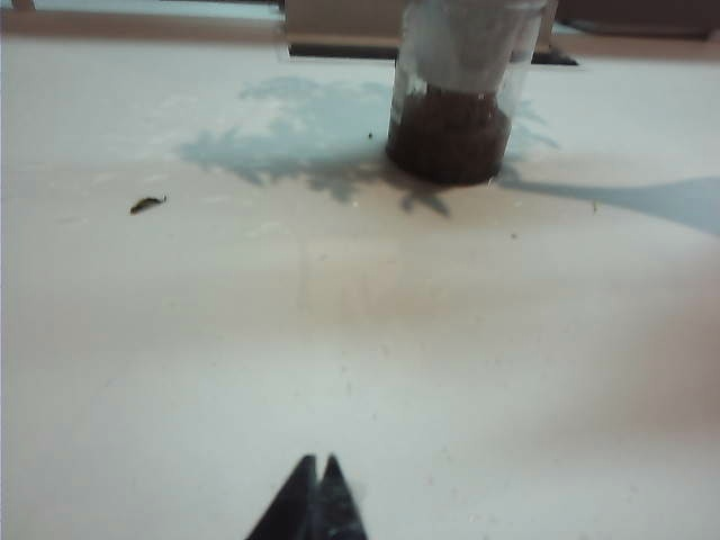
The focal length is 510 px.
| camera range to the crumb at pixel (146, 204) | 35.4cm. |
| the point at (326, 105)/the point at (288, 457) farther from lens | The point at (326, 105). |
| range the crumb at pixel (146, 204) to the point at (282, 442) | 20.9cm. |
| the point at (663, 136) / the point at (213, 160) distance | 44.5cm. |
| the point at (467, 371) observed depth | 27.1cm. |
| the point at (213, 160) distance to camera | 40.7cm. |
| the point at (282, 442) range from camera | 22.9cm. |
